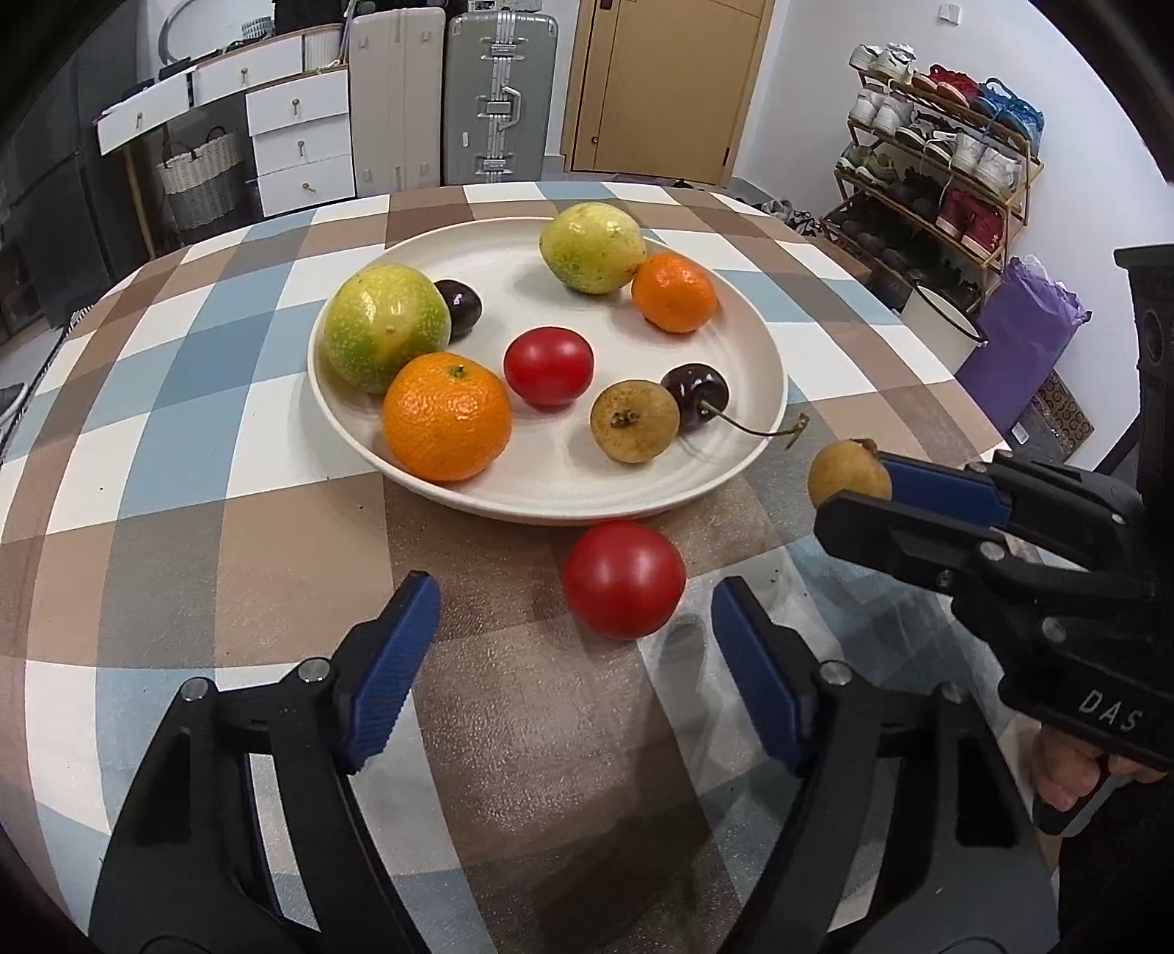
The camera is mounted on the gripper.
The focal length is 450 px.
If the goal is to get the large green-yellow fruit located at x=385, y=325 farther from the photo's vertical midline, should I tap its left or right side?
Right
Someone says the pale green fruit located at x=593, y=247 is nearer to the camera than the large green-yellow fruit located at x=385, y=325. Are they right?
No
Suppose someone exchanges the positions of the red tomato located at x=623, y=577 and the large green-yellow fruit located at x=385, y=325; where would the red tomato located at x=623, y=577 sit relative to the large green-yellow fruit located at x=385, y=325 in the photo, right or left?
Left
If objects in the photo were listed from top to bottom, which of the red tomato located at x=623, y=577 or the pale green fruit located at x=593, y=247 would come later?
The red tomato
